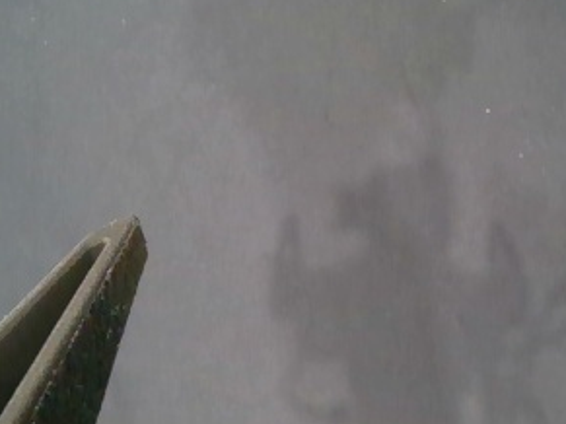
From the viewpoint of this photo, the surface at (x=53, y=251) is 36.2 centimetres away.
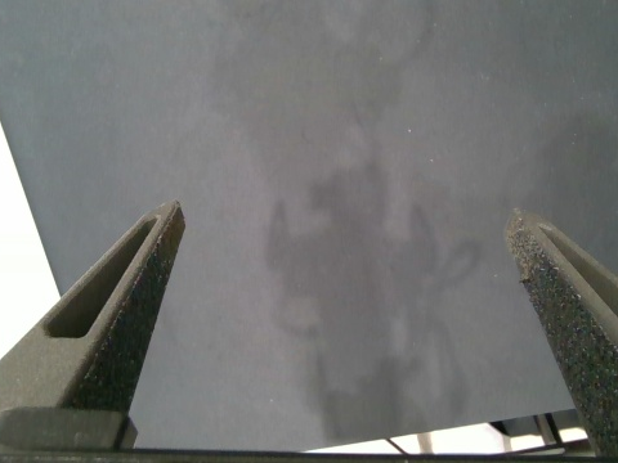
From the viewpoint of this photo, the surface at (x=419, y=368) is 34.8 centimetres away.
